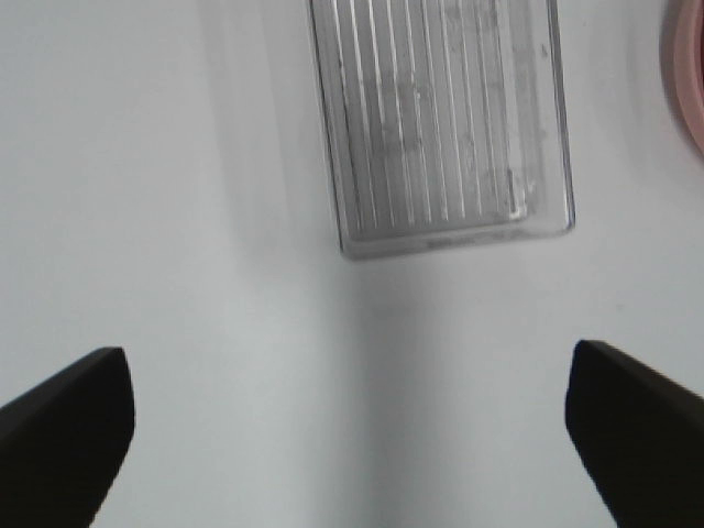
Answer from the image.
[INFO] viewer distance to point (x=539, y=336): 35 cm.
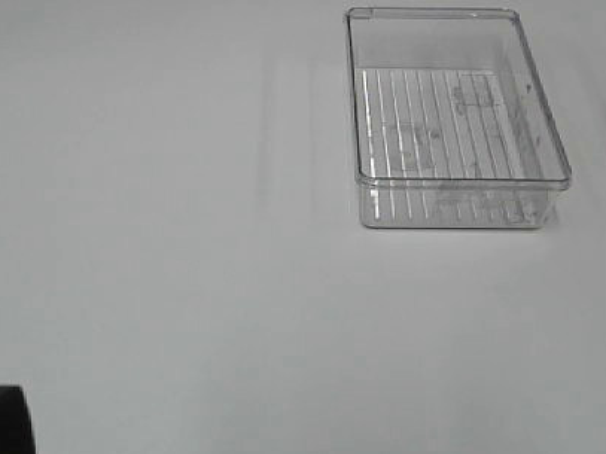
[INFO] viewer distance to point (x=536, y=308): 43 cm.
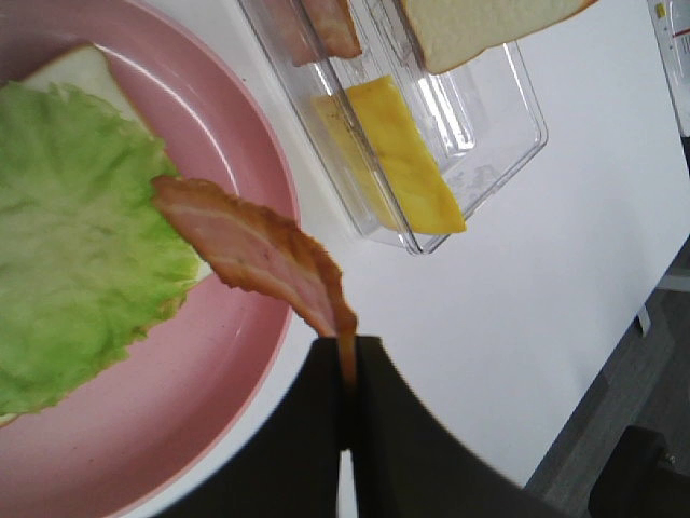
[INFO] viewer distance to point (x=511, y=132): 35 cm.
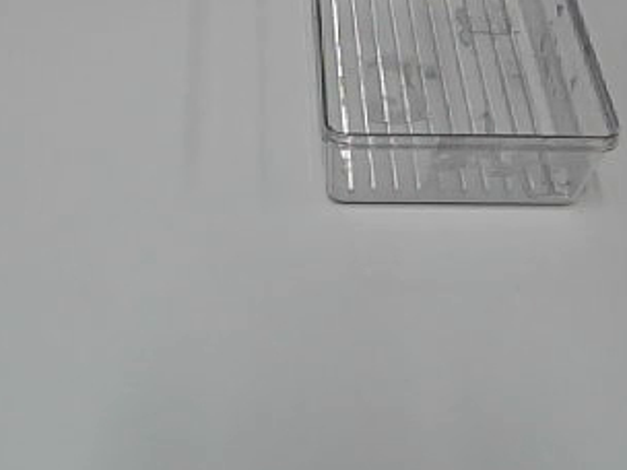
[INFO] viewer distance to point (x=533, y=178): 47 cm.
